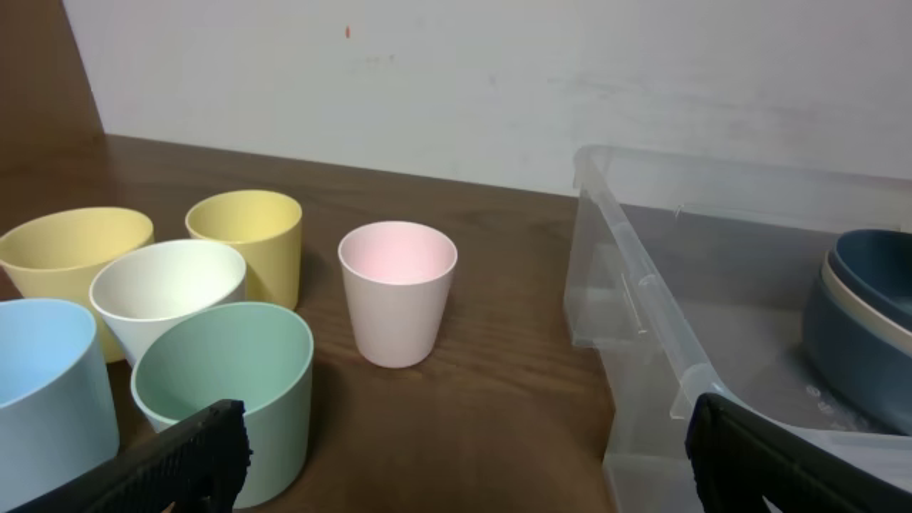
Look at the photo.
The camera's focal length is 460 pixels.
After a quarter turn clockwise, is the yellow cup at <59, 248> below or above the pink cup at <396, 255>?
Above
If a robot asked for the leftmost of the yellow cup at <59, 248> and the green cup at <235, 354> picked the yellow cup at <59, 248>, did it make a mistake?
No
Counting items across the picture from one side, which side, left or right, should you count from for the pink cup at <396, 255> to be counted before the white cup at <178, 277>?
Right
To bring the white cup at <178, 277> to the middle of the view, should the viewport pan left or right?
Left
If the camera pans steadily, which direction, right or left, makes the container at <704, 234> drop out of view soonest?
Left
